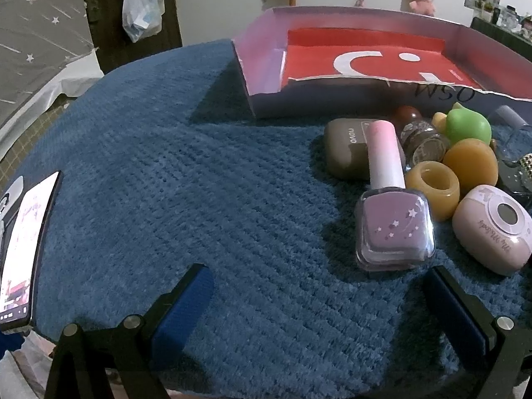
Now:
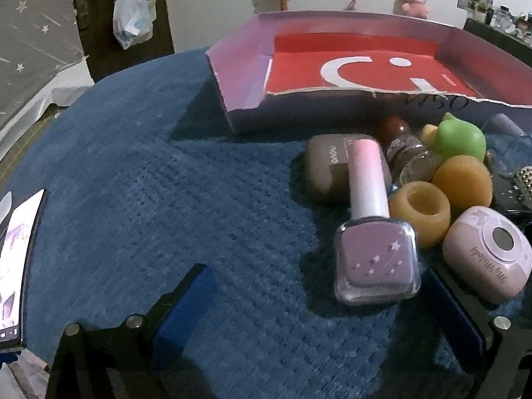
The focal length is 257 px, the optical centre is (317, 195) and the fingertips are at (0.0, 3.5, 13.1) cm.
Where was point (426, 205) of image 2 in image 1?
[438, 181]
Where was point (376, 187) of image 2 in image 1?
[393, 161]
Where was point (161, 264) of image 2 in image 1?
[185, 236]
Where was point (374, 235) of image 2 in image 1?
[393, 203]
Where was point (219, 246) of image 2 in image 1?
[244, 218]
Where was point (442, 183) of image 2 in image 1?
[451, 163]
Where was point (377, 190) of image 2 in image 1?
[394, 164]
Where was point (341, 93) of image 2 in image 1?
[357, 82]
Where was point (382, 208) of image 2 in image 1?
[399, 180]
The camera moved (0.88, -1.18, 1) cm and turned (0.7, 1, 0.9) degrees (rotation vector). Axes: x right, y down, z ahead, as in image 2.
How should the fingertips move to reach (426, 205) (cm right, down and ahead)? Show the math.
Match in image 1: (438, 181)
Lens distortion: small
Corrected for the turn = (438, 181) rotated by (-0.7, -1, -0.9) degrees = (432, 182)
Parallax in y = 182 - 205 = -23 px
Pixels from centre = 182 - 195 = -13 px
Depth = (focal length · move down - pixels from centre · move ahead) / parallax = (257 · (-1.18) - (-13) · 1) / (-23) = (-303.26 - (-13)) / (-23) = -290.26 / (-23) = 12.6 cm
Right of the camera ≈ 5.8 cm
Down from the camera ≈ 0.5 cm
Offset = (right, down, depth) - fingertips = (5.8, 0.5, 12.6) - (0.0, 3.5, 13.1) = (5.8, -3.0, -0.5) cm
Would closing now pinch that exact spot? no
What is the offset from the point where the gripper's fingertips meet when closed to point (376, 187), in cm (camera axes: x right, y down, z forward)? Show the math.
Match in image 1: (393, 161)
Lens distortion: small
Corrected for the turn = (393, 161) rotated by (-0.7, -1, -0.9) degrees = (388, 163)
Parallax in y = 163 - 187 = -24 px
Pixels from centre = 163 - 195 = -32 px
Depth = (focal length · move down - pixels from centre · move ahead) / parallax = (257 · (-1.18) - (-32) · 1) / (-24) = (-303.26 - (-32)) / (-24) = -271.26 / (-24) = 11.3 cm
Right of the camera = (x - centre x) · depth / focal length = (376 - 317) · 11.3 / 257 = 2.6 cm
Down from the camera = (y - centre y) · depth / focal length = (187 - 195) · 11.3 / 257 = -0.4 cm
Offset = (right, down, depth) - fingertips = (2.6, -0.4, 11.3) - (0.0, 3.5, 13.1) = (2.6, -3.9, -1.8) cm
Would closing now pinch that exact spot? no
